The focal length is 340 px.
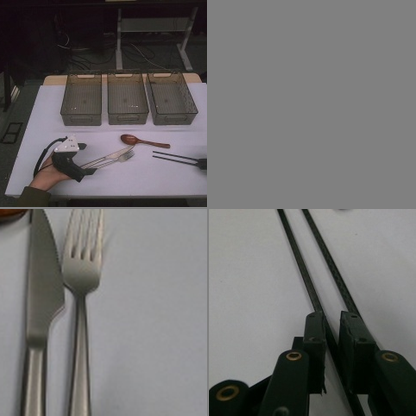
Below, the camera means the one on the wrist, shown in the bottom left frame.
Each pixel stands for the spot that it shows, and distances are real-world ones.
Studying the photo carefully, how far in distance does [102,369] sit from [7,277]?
76mm

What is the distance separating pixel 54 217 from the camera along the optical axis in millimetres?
241

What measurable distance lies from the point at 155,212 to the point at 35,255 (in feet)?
0.362

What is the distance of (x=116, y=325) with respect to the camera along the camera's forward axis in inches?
7.50

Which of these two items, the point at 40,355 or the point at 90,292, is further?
the point at 90,292

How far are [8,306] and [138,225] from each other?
12.1 cm

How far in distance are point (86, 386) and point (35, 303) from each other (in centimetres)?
5.3

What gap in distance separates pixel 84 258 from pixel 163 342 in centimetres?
7.2

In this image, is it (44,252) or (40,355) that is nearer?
(40,355)

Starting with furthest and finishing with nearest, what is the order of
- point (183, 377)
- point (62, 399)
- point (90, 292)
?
1. point (90, 292)
2. point (183, 377)
3. point (62, 399)

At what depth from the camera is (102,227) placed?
0.778 ft

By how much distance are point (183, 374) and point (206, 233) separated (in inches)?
5.06

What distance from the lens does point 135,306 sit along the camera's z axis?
204 mm

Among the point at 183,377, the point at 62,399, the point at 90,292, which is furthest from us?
the point at 90,292

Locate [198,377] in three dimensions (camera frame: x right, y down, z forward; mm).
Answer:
(46, 33, 183)

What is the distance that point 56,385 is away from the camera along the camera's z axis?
15.6cm

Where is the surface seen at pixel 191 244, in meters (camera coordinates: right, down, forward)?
(0.059, -0.046, 0.257)

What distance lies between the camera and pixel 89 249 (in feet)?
0.743

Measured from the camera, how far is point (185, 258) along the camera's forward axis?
0.803ft

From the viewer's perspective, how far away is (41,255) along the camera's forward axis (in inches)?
8.12

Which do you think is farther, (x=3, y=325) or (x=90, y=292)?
(x=90, y=292)

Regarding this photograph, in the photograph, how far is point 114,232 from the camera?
0.805ft

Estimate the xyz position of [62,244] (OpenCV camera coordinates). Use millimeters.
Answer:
(-27, -44, 226)
